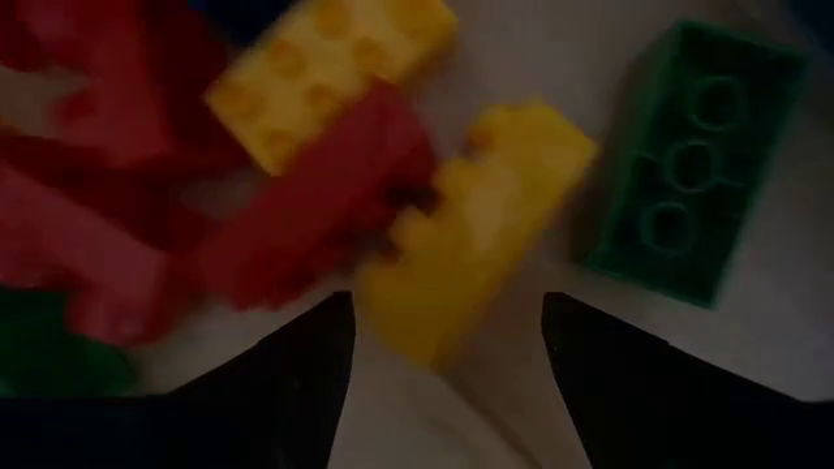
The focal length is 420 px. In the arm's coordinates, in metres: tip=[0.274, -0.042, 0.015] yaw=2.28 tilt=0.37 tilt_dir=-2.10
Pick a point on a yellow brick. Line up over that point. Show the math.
Yellow brick: pixel (471, 223)
Where the gripper would land: (458, 311)
Gap right in the picture ~ 0.003 m
Gap up in the picture ~ 0.023 m
Picture right, in the arm's axes = (cos(yaw), sin(yaw)) = (cos(2.28), sin(2.28)) = (-0.651, 0.759)
Picture up, in the arm's axes = (-sin(yaw), cos(yaw)) = (-0.759, -0.651)
Move = gap right * picture right + gap up * picture up = 0.003 * (-0.651, 0.759) + 0.023 * (-0.759, -0.651) = (-0.019, -0.013) m
New position = tip + move = (0.274, -0.042) + (-0.019, -0.013) = (0.255, -0.055) m
Distance to move = sqrt((-0.019)**2 + (-0.013)**2) = 0.023 m
Lined up to begin with (within 0.02 m)? 0.023 >= 0.02, so no
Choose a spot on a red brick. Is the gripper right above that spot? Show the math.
Red brick: pixel (313, 223)
Where the gripper would land: (458, 311)
Gap right in the picture ~ -0.036 m
Gap up in the picture ~ 0.023 m
Picture right, in the arm's axes = (cos(yaw), sin(yaw)) = (cos(2.28), sin(2.28)) = (-0.651, 0.759)
Picture up, in the arm's axes = (-sin(yaw), cos(yaw)) = (-0.759, -0.651)
Move = gap right * picture right + gap up * picture up = -0.036 * (-0.651, 0.759) + 0.023 * (-0.759, -0.651) = (0.006, -0.042) m
New position = tip + move = (0.274, -0.042) + (0.006, -0.042) = (0.280, -0.084) m
Distance to move = sqrt(0.006**2 + (-0.042)**2) = 0.042 m
Lined up (within 0.02 m)? 0.042 >= 0.02, so no
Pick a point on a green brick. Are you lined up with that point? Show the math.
Green brick: pixel (684, 164)
Where the gripper would land: (458, 311)
Gap right in the picture ~ 0.057 m
Gap up in the picture ~ 0.038 m
Picture right, in the arm's axes = (cos(yaw), sin(yaw)) = (cos(2.28), sin(2.28)) = (-0.651, 0.759)
Picture up, in the arm's axes = (-sin(yaw), cos(yaw)) = (-0.759, -0.651)
Move = gap right * picture right + gap up * picture up = 0.057 * (-0.651, 0.759) + 0.038 * (-0.759, -0.651) = (-0.066, 0.019) m
New position = tip + move = (0.274, -0.042) + (-0.066, 0.019) = (0.208, -0.023) m
Distance to move = sqrt((-0.066)**2 + 0.019**2) = 0.069 m
Lined up (within 0.02 m)? 0.069 >= 0.02, so no
